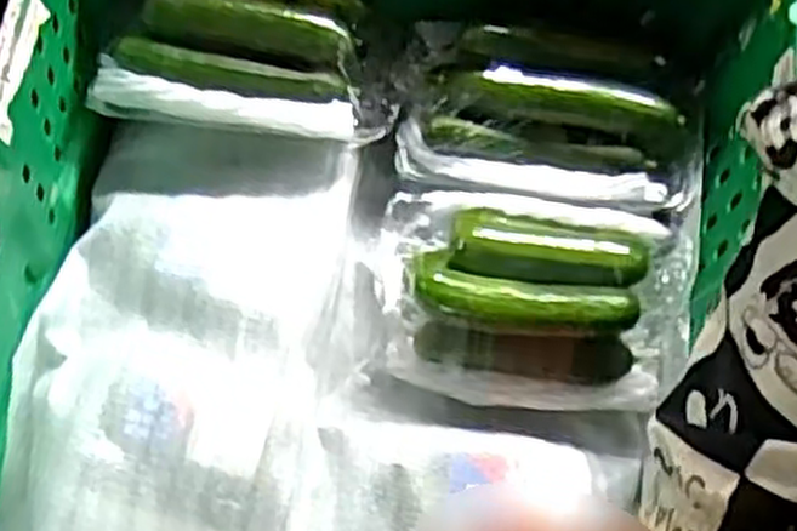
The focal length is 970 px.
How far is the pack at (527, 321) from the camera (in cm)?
55.5
